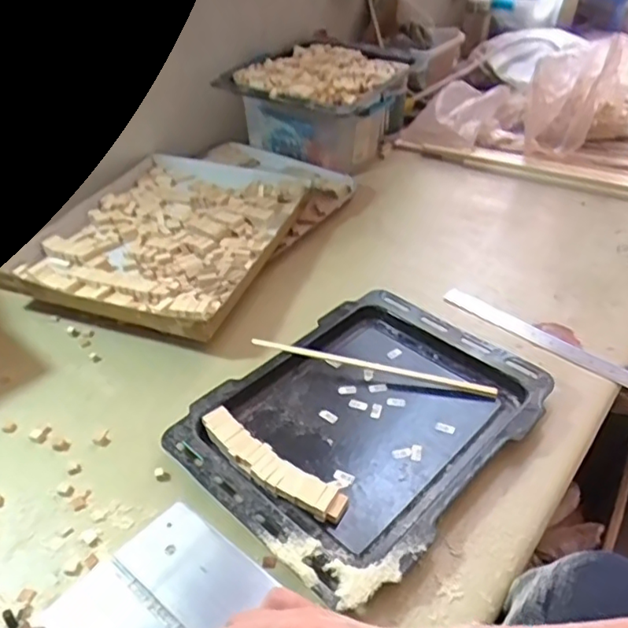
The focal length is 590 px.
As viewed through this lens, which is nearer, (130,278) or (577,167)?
(130,278)

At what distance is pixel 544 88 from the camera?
1.11 m

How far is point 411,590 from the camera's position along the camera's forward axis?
496 mm

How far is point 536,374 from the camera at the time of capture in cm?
66.2

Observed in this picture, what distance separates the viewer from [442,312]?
78.7 cm

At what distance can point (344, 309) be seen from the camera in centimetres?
75.6

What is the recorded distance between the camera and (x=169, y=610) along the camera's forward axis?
15.46 inches

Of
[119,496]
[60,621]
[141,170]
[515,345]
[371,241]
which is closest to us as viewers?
[60,621]

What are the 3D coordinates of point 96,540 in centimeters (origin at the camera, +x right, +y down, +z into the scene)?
(-19.7, 20.5, 53.3)

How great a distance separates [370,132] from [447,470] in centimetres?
69.6

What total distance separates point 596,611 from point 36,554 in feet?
1.48

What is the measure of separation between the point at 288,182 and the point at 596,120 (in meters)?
0.63

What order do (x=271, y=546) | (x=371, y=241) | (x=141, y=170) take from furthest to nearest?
1. (x=141, y=170)
2. (x=371, y=241)
3. (x=271, y=546)

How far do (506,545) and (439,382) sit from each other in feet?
0.64

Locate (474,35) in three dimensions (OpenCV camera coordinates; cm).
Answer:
(43.2, -75.3, 158.9)

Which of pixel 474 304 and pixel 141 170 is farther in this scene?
pixel 141 170

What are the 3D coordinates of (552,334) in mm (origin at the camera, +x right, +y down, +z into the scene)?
(303, 26, 747)

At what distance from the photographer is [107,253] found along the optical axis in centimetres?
83.6

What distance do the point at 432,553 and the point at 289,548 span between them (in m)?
0.13

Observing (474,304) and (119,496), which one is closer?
(119,496)

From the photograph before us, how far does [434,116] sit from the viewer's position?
3.898ft

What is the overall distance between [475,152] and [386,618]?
88.7 cm

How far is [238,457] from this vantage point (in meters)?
0.58
